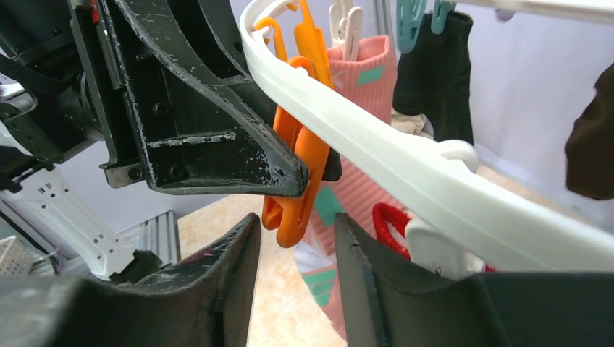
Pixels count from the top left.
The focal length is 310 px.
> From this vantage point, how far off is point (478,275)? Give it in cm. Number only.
3.5
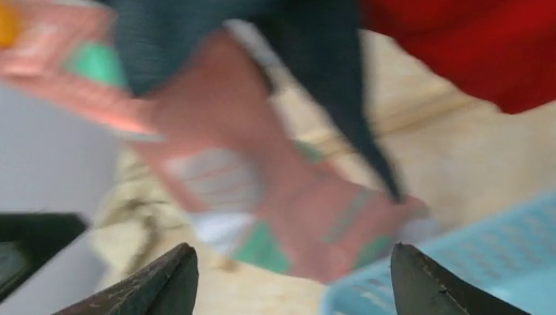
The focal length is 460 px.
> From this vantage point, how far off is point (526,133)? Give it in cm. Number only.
39.6
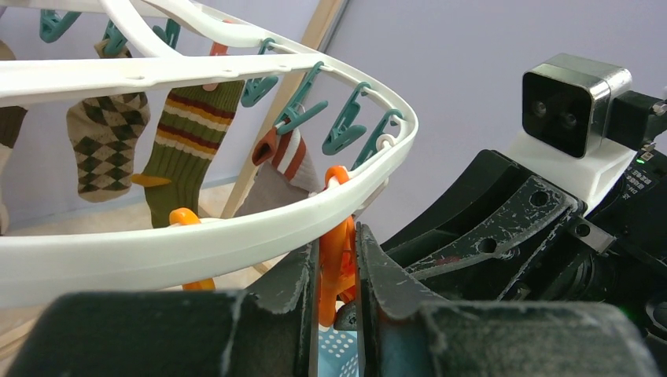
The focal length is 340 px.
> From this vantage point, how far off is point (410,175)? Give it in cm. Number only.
72.8
